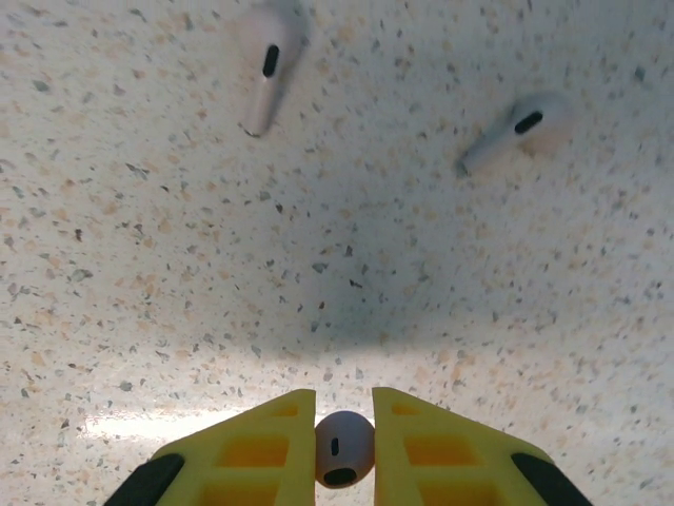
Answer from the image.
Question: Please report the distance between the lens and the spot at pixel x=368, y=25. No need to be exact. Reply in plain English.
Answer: About 12 cm from the camera.

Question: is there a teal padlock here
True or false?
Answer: false

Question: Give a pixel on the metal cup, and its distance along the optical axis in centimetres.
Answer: I can't see the metal cup here.

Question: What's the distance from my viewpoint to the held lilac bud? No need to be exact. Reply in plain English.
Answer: I'd say 9 cm.

